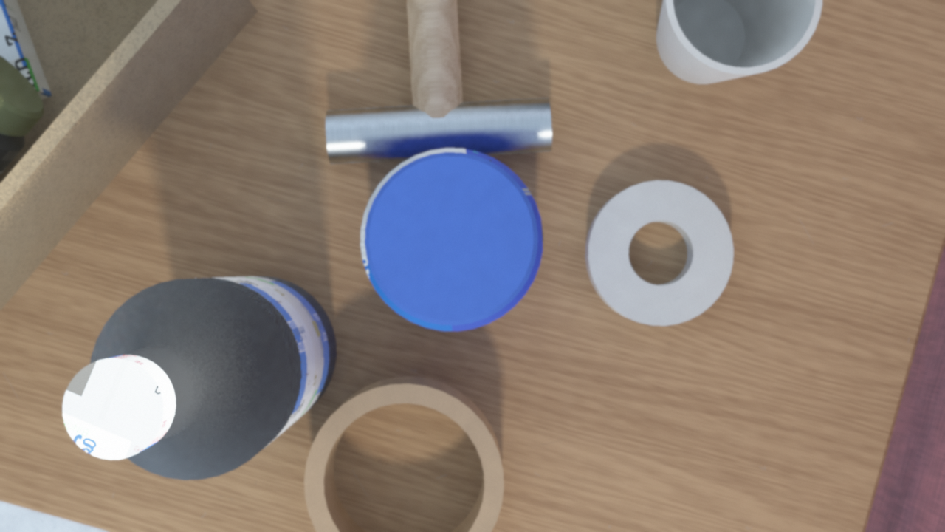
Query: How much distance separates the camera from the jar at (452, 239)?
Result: 24.7 in
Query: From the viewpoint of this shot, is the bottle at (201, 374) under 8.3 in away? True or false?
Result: False
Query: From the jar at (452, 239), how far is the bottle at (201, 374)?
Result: 6.7 in
